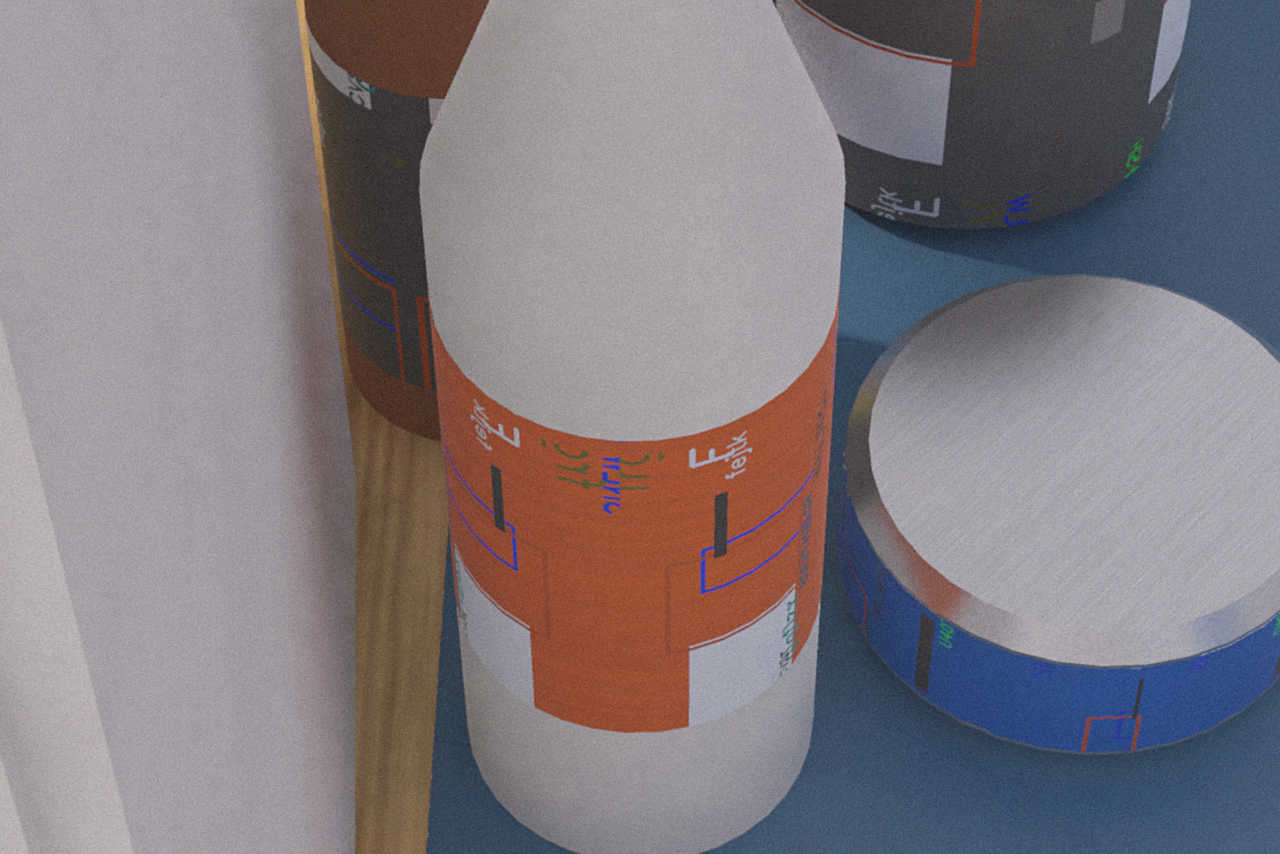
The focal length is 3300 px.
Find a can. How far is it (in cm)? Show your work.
Location: (1070, 513)
Edges: (1059, 275), (1059, 751)
Apparent size = 751 - 275 = 476 px
Real size ≈ 8.6 cm
Distance from the camera = focal length * real size / apparent size = 3300 * 8.6 / 476 = 59.6 cm
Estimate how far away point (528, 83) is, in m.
0.431
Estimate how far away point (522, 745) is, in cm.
53.8
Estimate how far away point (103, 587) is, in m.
0.266
